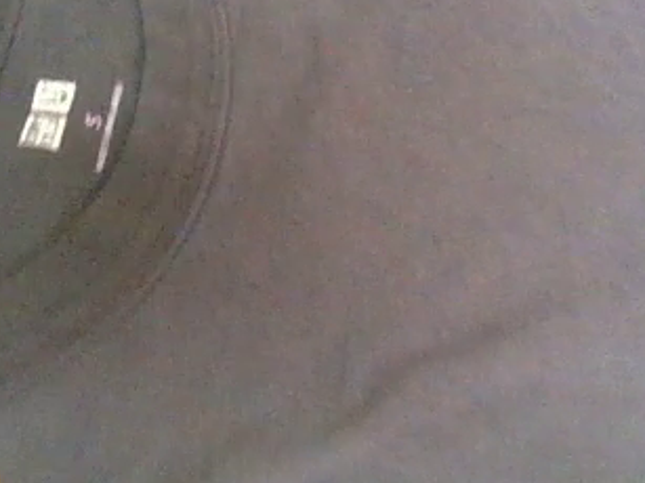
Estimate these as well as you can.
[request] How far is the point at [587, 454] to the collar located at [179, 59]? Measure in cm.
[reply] About 16.7 centimetres.
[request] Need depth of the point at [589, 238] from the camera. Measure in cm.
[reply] That's 27.1 centimetres.
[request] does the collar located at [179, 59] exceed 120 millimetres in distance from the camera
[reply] Yes
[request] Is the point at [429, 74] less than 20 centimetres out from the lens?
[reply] No
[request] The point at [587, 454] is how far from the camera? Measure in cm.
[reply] Looks like 24.6 centimetres.
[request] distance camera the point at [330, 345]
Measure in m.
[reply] I'd estimate 0.230 metres.
